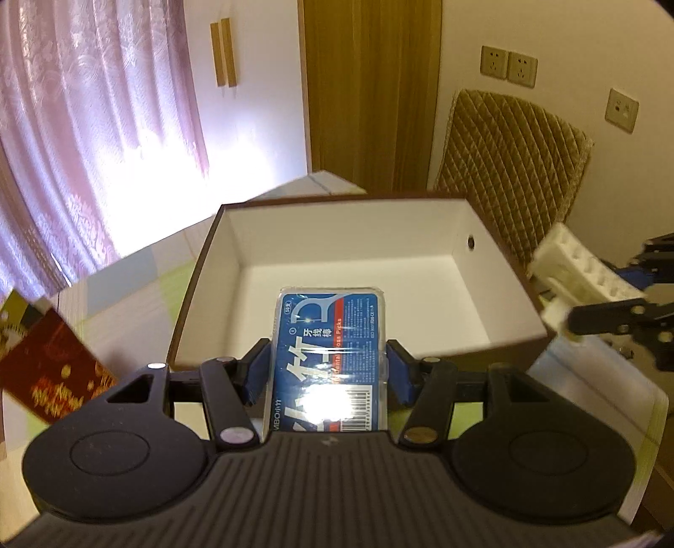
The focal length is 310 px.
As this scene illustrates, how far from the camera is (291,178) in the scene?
80.1 cm

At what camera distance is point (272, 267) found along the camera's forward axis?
46.9 cm

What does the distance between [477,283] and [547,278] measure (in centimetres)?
24.9

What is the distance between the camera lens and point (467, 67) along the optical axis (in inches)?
28.08

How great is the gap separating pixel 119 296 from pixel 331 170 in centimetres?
54.8

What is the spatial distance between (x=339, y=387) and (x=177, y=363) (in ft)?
0.514

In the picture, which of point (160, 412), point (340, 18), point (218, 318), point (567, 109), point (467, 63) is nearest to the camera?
point (160, 412)

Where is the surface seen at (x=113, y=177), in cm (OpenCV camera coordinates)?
(-92.7, -39.4, 106.6)

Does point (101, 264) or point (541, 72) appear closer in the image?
point (541, 72)

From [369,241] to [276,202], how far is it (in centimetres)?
14.3

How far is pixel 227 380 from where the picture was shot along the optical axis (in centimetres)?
8.6

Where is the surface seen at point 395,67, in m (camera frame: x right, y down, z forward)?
(0.168, -0.523, 0.680)

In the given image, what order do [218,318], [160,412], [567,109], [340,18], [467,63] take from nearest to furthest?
[160,412], [218,318], [340,18], [567,109], [467,63]

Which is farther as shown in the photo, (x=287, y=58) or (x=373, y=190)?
(x=373, y=190)

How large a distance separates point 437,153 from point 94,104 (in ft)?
4.286

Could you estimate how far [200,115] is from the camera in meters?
1.121

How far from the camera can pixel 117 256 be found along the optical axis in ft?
4.141

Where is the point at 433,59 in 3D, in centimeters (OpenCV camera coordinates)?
(30.6, -62.4, 74.3)

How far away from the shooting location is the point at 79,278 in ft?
3.682

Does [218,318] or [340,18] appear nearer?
[218,318]

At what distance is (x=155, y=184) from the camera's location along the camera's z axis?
3.999ft

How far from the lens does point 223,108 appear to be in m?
0.922

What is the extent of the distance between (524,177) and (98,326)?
981mm
